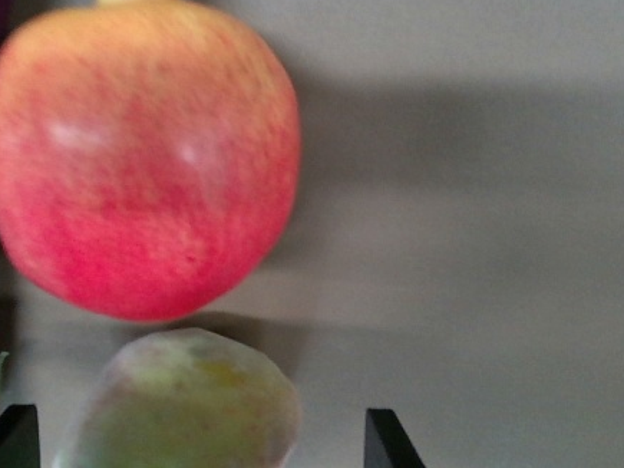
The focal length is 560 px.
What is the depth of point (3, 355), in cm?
20.0
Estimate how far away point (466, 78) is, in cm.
16.0
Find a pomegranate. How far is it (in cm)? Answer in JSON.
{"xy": [139, 129], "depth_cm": 10.2}
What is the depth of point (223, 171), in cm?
10.8
